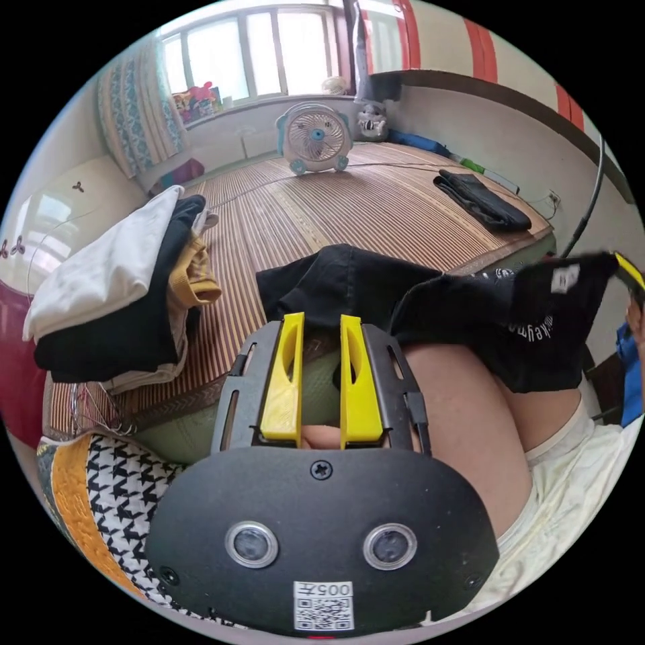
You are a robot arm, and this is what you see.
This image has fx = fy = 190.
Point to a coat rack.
I can't spot any coat rack.
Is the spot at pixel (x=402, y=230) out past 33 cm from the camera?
yes
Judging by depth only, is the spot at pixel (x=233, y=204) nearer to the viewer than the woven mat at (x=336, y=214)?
no
